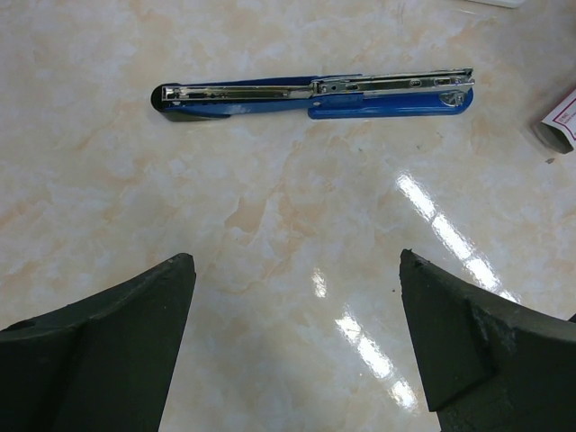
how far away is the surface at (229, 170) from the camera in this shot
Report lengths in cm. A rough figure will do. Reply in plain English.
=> The depth at the surface at (229, 170) is 32 centimetres.
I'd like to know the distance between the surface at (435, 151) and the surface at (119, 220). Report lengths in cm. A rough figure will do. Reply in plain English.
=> From the surface at (435, 151) to the surface at (119, 220) it is 29 centimetres.
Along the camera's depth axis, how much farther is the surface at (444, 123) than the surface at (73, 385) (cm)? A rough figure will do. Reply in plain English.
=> The surface at (444, 123) is farther from the camera than the surface at (73, 385) by 26 centimetres.
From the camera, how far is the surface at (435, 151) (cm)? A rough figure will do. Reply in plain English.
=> The surface at (435, 151) sits 32 centimetres from the camera.
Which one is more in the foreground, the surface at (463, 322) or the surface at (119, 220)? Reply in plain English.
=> Between the surface at (463, 322) and the surface at (119, 220), the one more in the foreground is the surface at (463, 322).
